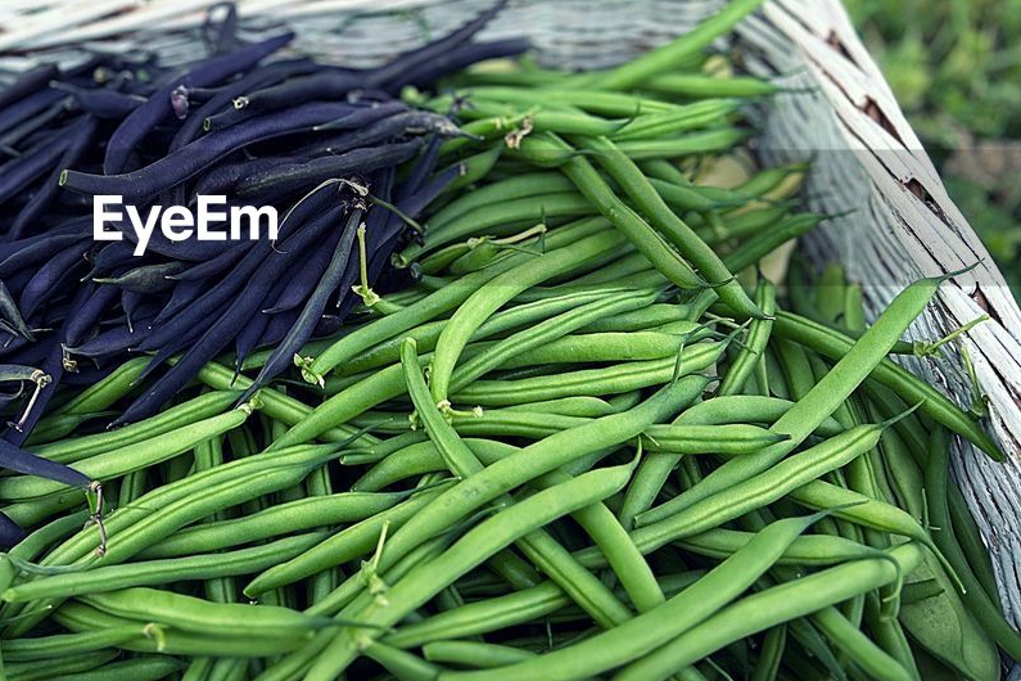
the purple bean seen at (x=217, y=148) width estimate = 10 mm
